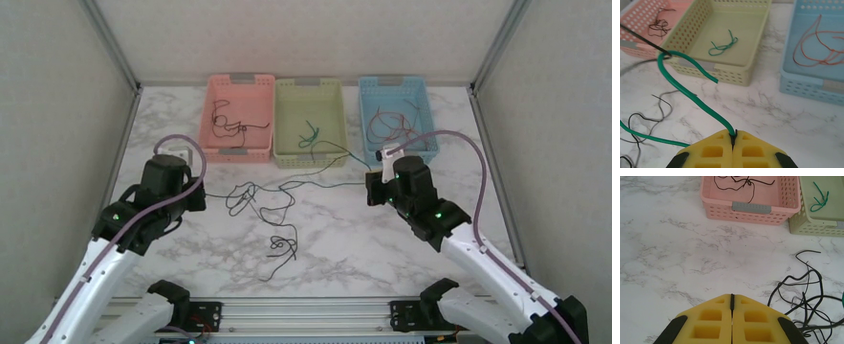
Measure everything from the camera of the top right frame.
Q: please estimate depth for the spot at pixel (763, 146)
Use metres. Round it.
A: 0.07
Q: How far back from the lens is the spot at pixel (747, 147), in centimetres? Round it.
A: 7
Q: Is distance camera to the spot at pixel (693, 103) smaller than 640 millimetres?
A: Yes
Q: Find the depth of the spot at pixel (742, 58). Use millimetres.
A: 351
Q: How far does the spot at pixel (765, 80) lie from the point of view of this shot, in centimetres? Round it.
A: 31
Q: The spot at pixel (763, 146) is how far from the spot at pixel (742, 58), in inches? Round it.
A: 12
